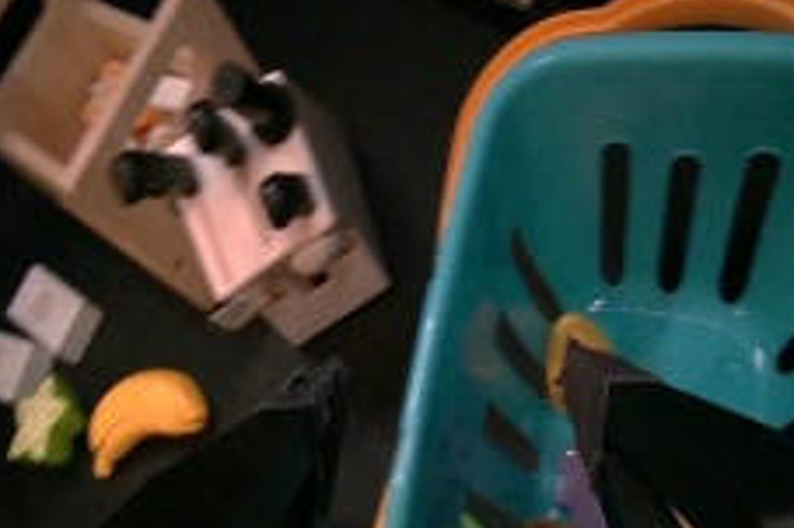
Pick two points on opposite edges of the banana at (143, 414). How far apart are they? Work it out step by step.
Actual span ≈ 8.6 cm
Opposite edges: (88, 442), (197, 387)
Apparent span = √((197 - 88)² + (442 - 387)²) = 122 px
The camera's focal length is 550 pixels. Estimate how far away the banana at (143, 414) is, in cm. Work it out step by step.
Depth = focal length · actual span / apparent span = 550 · 8.6 / 122 = 38.8 cm
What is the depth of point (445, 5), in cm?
42.9
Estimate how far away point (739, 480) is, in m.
0.08
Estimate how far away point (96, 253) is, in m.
0.46
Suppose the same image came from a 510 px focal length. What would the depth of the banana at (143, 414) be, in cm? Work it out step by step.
Depth = focal length · actual span / apparent span = 510 · 8.6 / 122 = 36.0 cm
